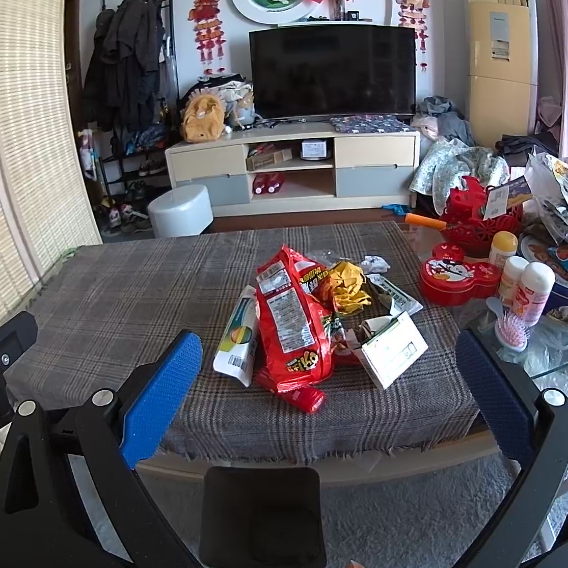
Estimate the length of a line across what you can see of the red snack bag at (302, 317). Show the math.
Physical size ≈ 9.2 cm
Endpoints: (259, 320), (328, 316)
Apparent size = sqrt((328 - 259)^2 + (320 - 316)^2) = 69 px
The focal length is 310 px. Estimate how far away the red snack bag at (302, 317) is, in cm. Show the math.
Depth = focal length * physical size / apparent size = 310 * 9.2 / 69 = 41.3 cm
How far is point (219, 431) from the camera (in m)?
0.342
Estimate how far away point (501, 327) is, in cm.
43.9
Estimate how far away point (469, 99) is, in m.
1.727
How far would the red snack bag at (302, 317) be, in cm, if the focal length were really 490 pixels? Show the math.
Depth = focal length * physical size / apparent size = 490 * 9.2 / 69 = 65.3 cm
